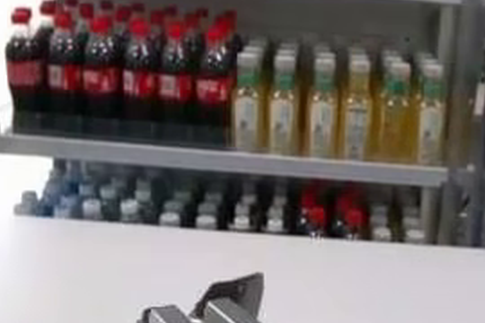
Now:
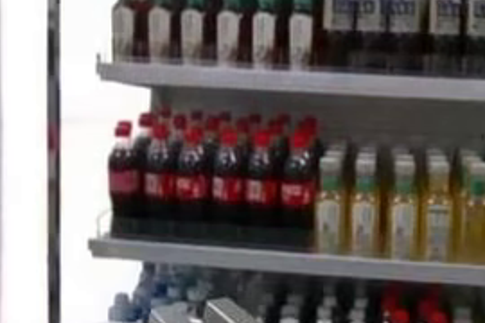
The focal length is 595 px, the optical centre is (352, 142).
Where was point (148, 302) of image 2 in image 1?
[58, 200]
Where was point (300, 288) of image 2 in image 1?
[218, 185]
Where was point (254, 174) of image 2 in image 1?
[167, 69]
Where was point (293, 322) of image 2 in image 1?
[211, 219]
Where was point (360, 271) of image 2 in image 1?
[279, 170]
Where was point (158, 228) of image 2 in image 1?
[65, 124]
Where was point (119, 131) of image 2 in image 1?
[17, 19]
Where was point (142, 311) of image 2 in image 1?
[53, 209]
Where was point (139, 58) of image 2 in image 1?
out of view
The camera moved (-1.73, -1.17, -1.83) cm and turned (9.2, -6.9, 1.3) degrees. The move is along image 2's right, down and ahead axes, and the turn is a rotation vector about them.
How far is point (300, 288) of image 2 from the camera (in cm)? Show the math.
In image 1: (218, 185)
Lens distortion: small
Corrected for the turn = (218, 185) rotated by (-9.2, 6.9, -1.3) degrees = (291, 284)
Parallax in x = 291 - 300 = -9 px, too small to triangulate
Depth by eye ≈ 139.7 cm
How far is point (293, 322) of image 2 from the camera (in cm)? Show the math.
In image 1: (211, 219)
Lens distortion: small
Corrected for the turn = (211, 219) rotated by (-9.2, 6.9, -1.3) degrees = (284, 319)
Parallax in x = 284 - 293 = -9 px, too small to triangulate
Depth by eye ≈ 121.6 cm
